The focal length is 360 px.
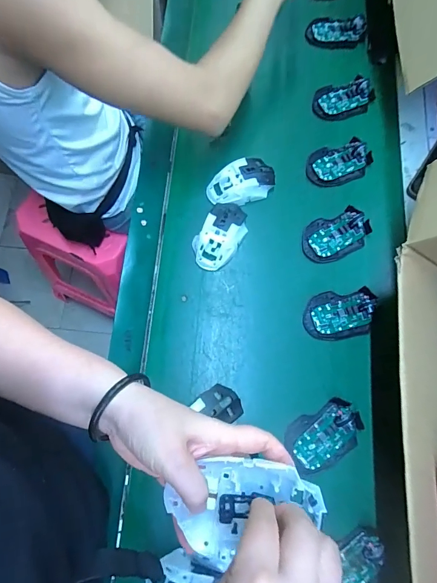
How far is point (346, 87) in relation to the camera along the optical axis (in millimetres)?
693

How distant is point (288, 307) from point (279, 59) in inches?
19.47

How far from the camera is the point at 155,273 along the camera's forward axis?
56.2cm

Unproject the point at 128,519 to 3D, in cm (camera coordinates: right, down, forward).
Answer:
(-12.0, 30.4, 45.7)

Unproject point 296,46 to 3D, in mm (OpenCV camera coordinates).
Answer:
(151, -476, 735)

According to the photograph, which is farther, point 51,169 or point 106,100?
point 51,169

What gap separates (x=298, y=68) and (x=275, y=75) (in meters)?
0.056

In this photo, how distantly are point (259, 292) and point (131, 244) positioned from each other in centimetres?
21.8

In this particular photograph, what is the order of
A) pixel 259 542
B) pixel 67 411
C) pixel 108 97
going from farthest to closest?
pixel 108 97 → pixel 67 411 → pixel 259 542

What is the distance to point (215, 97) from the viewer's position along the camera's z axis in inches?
19.93

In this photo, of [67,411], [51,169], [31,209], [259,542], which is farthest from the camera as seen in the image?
[31,209]

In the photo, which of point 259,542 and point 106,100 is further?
point 106,100

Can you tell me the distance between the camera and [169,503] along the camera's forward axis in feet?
0.859

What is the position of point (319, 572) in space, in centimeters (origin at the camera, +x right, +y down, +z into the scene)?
(5.5, 15.3, 19.0)

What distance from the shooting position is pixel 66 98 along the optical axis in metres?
0.545

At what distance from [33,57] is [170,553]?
624 mm

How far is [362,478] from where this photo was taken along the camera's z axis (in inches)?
19.98

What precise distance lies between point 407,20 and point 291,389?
2.010 feet

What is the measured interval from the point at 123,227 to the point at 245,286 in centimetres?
40.7

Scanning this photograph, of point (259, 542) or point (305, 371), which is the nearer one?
point (259, 542)

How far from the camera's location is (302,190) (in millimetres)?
631

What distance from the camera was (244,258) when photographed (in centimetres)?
58.3

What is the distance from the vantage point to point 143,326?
1.772 ft
